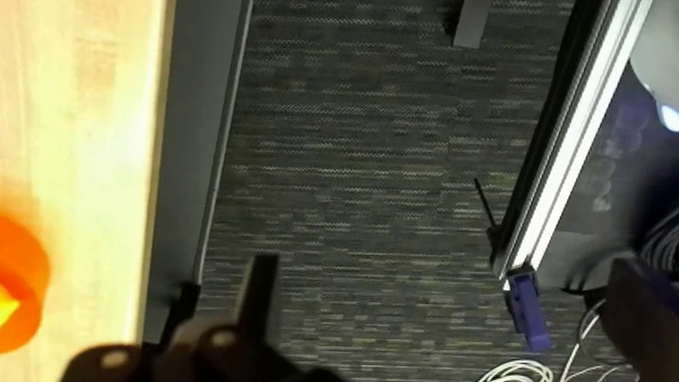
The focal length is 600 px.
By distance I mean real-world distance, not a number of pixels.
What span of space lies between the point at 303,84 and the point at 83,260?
106.7cm

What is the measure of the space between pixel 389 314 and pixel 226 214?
0.605 meters

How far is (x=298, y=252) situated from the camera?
5.763 ft

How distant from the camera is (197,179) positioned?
1.714 meters

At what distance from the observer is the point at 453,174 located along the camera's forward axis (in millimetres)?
1612

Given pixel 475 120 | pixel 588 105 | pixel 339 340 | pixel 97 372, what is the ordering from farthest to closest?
1. pixel 339 340
2. pixel 475 120
3. pixel 588 105
4. pixel 97 372

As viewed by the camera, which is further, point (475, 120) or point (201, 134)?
point (201, 134)

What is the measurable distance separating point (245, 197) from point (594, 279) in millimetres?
1139

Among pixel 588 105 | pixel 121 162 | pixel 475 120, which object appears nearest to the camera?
pixel 121 162

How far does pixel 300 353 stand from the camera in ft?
6.464

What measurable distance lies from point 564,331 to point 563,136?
153.0cm

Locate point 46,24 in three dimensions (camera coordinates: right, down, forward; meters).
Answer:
(-0.185, -0.105, 0.380)

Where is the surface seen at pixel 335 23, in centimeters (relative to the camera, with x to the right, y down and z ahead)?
(-1.1, -39.0, 140.2)

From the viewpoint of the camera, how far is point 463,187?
163.3cm

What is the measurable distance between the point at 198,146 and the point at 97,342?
4.007 ft

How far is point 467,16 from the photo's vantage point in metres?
1.362

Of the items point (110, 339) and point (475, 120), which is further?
point (475, 120)

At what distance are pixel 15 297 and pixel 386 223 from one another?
1.287 metres

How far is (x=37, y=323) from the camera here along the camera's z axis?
474 mm

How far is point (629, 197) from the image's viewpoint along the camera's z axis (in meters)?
0.603

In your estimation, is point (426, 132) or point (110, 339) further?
point (426, 132)

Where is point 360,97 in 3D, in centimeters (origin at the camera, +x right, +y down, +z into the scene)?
(5.1, -23.2, 150.0)

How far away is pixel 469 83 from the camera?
4.851 ft
